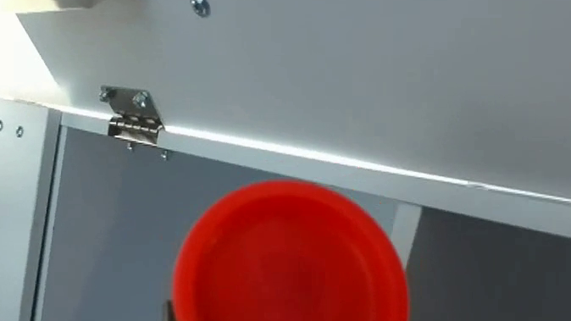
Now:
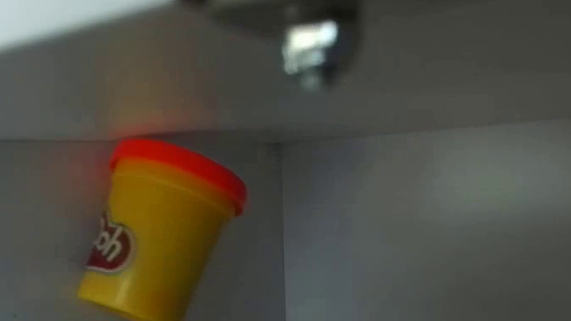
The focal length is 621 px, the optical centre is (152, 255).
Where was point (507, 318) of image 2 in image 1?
out of view
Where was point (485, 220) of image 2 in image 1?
out of view
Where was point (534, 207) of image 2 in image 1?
out of view
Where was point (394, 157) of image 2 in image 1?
out of view
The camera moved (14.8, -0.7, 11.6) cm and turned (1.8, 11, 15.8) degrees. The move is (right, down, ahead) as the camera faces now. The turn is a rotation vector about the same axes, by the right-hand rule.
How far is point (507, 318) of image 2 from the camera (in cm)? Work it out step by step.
Match in image 1: out of view, so can't triangulate
Depth by eye ~ 27.3 cm
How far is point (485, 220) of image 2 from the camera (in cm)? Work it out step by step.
Match in image 1: out of view, so can't triangulate
Depth by eye ~ 27.2 cm
